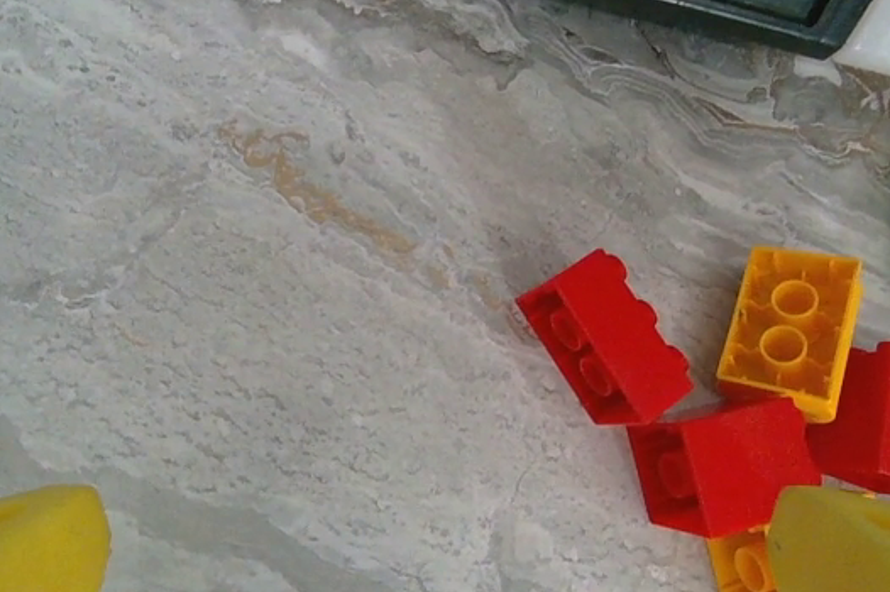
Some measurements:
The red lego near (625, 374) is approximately 5 cm in width.
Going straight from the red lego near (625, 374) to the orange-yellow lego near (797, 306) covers 7 cm.
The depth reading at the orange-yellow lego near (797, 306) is 21 cm.
